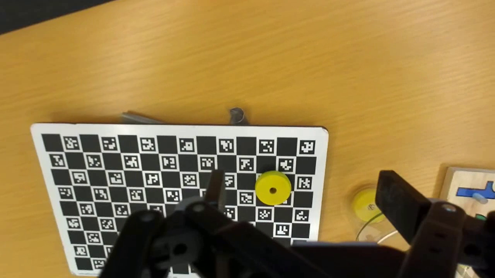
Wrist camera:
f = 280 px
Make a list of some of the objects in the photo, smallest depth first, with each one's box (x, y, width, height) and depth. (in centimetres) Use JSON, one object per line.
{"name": "gray metal piece", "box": [229, 107, 20, 18], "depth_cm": 28.5}
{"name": "wooden puzzle board", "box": [440, 167, 55, 111], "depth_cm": 28.9}
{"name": "gray metal piece", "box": [120, 112, 45, 12], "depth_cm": 29.2}
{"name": "yellow round disc", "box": [255, 171, 36, 34], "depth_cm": 29.6}
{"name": "yellow round disc", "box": [351, 188, 33, 35], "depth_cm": 30.1}
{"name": "black white checkerboard", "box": [32, 124, 296, 151], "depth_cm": 30.4}

